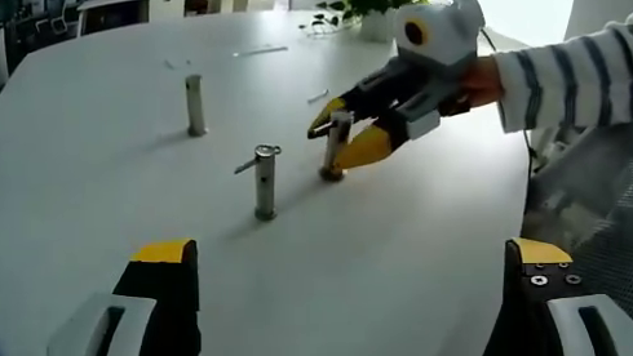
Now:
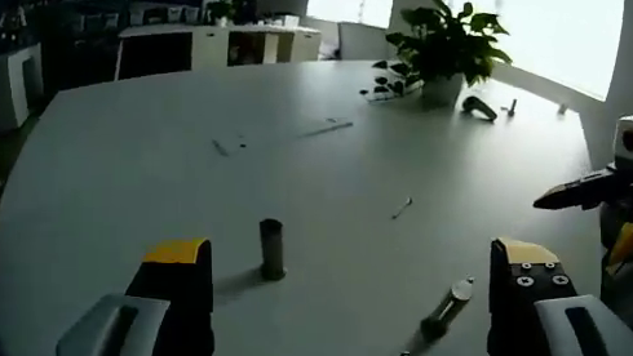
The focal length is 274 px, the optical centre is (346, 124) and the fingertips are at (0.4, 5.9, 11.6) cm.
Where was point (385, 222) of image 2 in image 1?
[302, 103]
